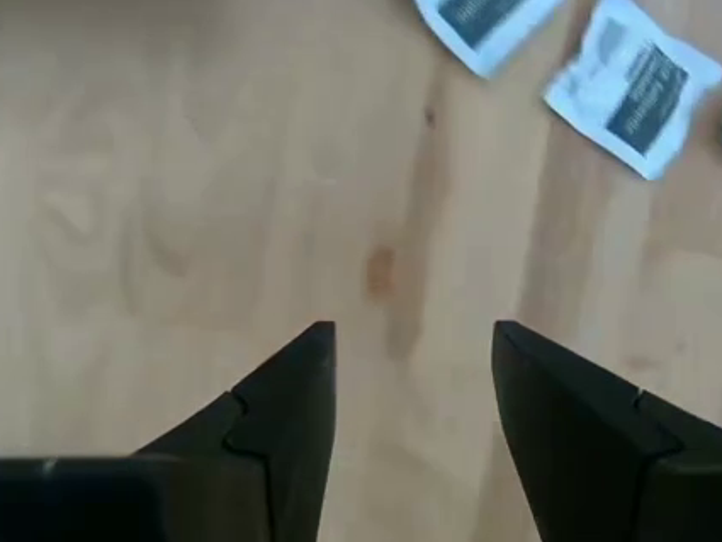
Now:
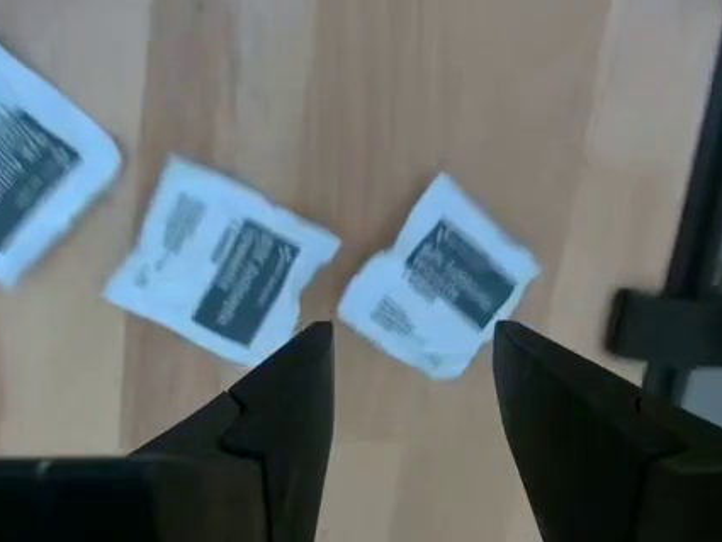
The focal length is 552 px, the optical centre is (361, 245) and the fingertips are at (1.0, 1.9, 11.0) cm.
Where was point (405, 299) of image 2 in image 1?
out of view
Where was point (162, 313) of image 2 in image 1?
[581, 119]
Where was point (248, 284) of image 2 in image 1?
[655, 97]
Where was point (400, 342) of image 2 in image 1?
out of view
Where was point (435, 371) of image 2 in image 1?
out of view
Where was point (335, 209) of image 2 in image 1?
[715, 47]
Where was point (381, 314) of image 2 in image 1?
out of view
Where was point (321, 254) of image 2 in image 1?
[708, 79]
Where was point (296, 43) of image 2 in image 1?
out of view
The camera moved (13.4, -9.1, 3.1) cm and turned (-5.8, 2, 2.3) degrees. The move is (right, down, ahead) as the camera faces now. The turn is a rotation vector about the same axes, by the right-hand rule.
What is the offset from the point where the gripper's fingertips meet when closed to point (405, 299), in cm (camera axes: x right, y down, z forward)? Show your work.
In image 1: out of view, so can't triangulate
Estimated depth ≈ 18.0 cm
Right of the camera = (x − centre x) × depth / focal length = (405 − 361) × 18.0 / 552 = 1.4 cm
Down from the camera = (y − centre y) × depth / focal length = (299 − 245) × 18.0 / 552 = 1.8 cm
Offset = (right, down, depth) − fingertips = (1.4, 1.8, 18.0) − (1.0, 1.9, 11.0) = (0.4, -0.1, 7.0) cm
If I closed now, would that point be between the fingertips? no
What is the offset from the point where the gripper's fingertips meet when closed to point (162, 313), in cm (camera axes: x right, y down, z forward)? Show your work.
In image 1: (581, 119)
Lens distortion: small
Corrected for the turn = (581, 119) rotated by (5.8, -2, -2.3) degrees = (559, 52)
Shift in x = 559 − 162 = 397 px
Pixels from centre = 559 − 361 = 198 px
Depth = (focal length × move right − pixels from centre × move ahead) / shift = (552 × 13.4 − 198 × 3.1) / 397 = (7396.8 − 613.8) / 397 = 6783 / 397 = 17.1 cm
Right of the camera = (x − centre x) × depth / focal length = (162 − 361) × 17.1 / 552 = -6.2 cm
Down from the camera = (y − centre y) × depth / focal length = (313 − 245) × 17.1 / 552 = 2.1 cm
Offset = (right, down, depth) − fingertips = (-6.2, 2.1, 17.1) − (1.0, 1.9, 11.0) = (-7.2, 0.2, 6.1) cm
If I closed now, would that point be between the fingertips? no
